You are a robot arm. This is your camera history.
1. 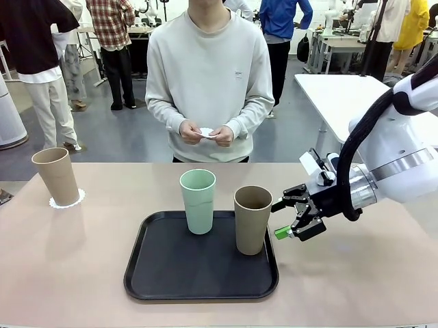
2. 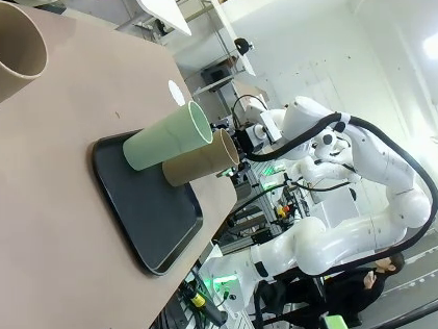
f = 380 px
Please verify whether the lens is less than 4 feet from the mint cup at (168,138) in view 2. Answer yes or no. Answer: Yes
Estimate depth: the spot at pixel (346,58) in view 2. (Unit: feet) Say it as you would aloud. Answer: Sixteen feet
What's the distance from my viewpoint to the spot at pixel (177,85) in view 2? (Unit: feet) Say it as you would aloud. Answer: Four feet
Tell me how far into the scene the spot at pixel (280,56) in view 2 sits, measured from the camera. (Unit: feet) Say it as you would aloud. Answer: Seventeen feet
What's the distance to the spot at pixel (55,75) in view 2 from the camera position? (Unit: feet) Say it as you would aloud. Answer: Two feet
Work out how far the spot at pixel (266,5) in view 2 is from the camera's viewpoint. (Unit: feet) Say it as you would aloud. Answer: Thirteen feet
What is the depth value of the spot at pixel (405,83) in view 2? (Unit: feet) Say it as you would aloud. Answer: Fourteen feet
